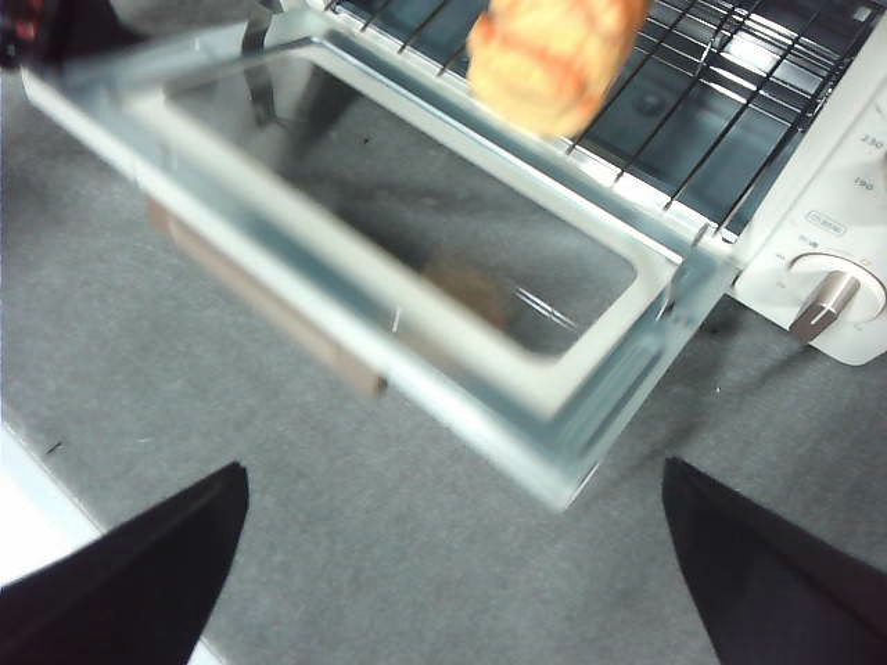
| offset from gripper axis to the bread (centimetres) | right 3.8, up 8.3 |
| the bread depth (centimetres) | 24.5 |
